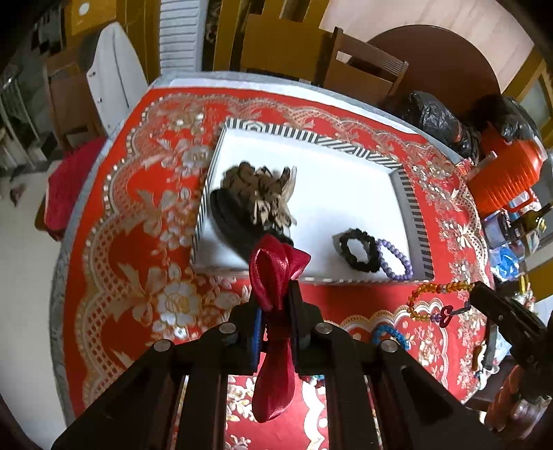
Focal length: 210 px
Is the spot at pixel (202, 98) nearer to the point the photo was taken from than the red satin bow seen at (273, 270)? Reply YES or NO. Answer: NO.
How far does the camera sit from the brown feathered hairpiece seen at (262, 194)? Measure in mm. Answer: 242 millimetres from the camera.
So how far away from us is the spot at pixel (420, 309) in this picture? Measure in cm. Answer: 26.0 centimetres or so.
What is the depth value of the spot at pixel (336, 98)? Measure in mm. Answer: It's roughly 465 millimetres from the lens.
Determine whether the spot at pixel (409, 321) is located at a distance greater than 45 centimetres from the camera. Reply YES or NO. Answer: NO.
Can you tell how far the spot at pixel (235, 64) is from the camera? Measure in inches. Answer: Estimated at 29.1 inches.
